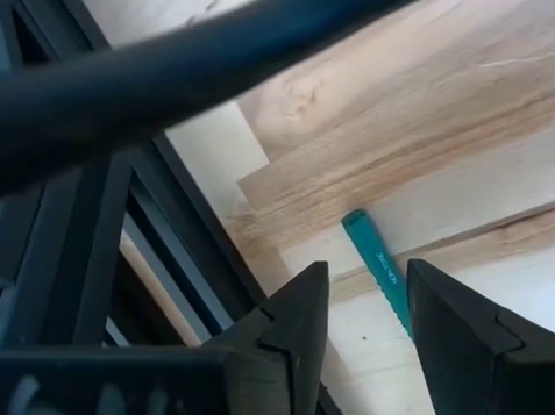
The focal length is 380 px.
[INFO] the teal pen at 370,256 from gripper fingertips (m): 0.007
